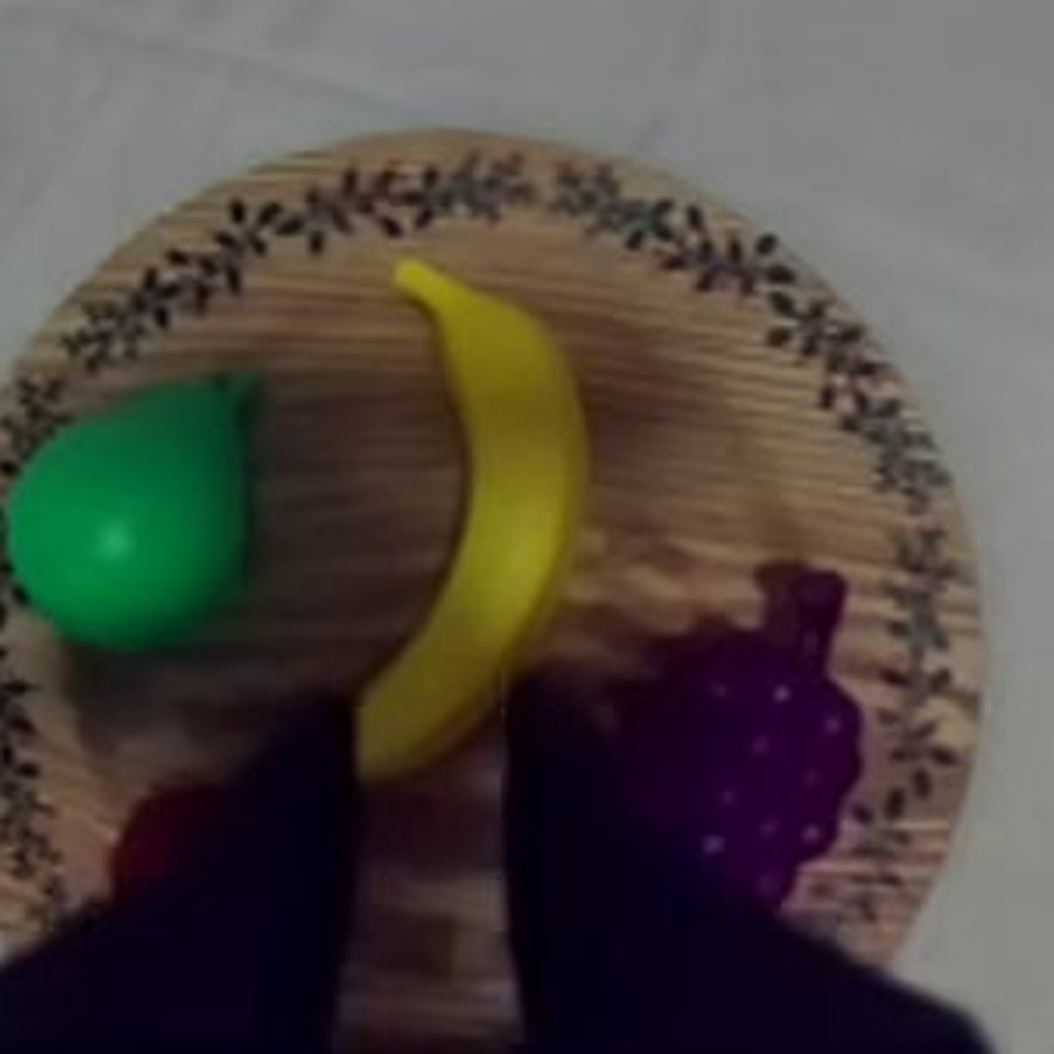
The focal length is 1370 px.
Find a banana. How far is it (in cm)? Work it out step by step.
Position in the image: (495, 512)
Edge pixels: (464, 733), (497, 300)
Apparent size = sqrt((497 - 464)^2 + (733 - 300)^2) = 434 px
Real size: about 11.9 cm
Distance = focal length * real size / apparent size = 1370 * 11.9 / 434 = 37.6 cm
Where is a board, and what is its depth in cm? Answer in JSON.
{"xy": [740, 407], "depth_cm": 38.7}
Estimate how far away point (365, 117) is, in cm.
41.2
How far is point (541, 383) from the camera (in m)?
0.366
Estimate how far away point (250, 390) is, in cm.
39.5
